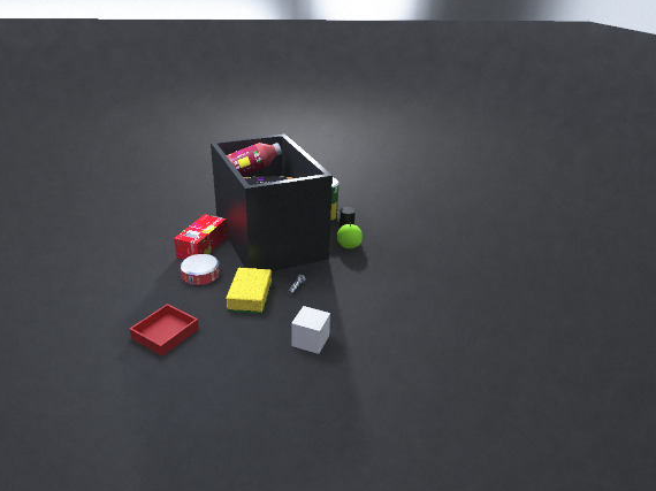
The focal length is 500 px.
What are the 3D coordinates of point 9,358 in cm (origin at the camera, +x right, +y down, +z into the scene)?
(-57.2, 20.3, 89.7)

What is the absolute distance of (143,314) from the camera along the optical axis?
1.016 meters

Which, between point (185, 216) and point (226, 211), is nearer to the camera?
point (226, 211)

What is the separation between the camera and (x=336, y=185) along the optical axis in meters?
1.339

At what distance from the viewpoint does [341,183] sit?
1617 millimetres

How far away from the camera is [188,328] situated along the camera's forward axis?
3.135 ft

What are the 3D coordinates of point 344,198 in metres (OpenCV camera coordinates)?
(0.050, -0.144, 1.522)

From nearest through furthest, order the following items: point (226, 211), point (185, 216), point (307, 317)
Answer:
point (307, 317)
point (226, 211)
point (185, 216)

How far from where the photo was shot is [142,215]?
137.9 centimetres

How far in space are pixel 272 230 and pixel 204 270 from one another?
173 millimetres

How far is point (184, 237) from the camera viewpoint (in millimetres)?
1178

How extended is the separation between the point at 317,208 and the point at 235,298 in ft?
0.913

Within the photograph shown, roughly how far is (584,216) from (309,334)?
0.992 metres

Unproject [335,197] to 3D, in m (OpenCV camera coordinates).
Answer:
(0.020, -0.131, 1.352)

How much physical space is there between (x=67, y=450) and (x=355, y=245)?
2.435ft

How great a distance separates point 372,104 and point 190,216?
137.1 centimetres

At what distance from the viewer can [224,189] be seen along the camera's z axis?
1.212 meters

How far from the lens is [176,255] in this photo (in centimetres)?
119.7

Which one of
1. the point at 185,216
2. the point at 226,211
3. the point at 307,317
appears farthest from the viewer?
the point at 185,216

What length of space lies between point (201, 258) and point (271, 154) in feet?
1.026

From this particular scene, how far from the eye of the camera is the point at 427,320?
3.396 feet

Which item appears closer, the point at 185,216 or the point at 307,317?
the point at 307,317
